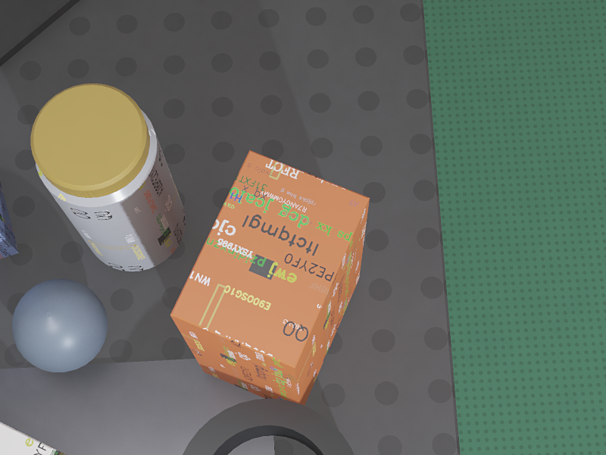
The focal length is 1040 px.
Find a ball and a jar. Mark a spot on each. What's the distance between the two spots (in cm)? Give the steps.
Ball: pixel (59, 325), depth ≈ 60.6 cm
Jar: pixel (109, 175), depth ≈ 53.5 cm
Gap across the image ≈ 9.4 cm
Depth gap = 60.6 - 53.5 = 7.1 cm
Straight-line distance = sqrt(gap across the image^2 + depth gap^2) = sqrt(9.4^2 + 7.1^2) = 11.8 cm
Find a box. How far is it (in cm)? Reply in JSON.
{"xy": [273, 279], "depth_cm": 51.0}
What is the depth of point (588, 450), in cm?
145.7
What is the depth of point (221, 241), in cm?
51.6
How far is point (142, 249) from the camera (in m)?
0.634
